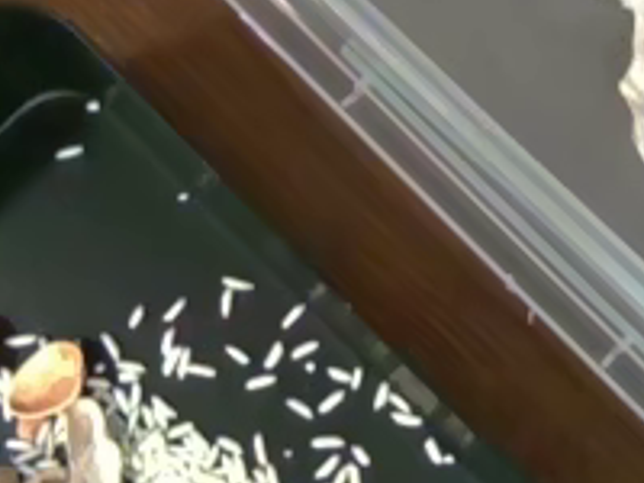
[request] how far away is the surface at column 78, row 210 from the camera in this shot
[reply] 25.8 centimeters.
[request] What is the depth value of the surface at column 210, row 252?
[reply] 25.3 centimeters.
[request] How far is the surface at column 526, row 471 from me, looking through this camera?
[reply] 24.0 centimeters.
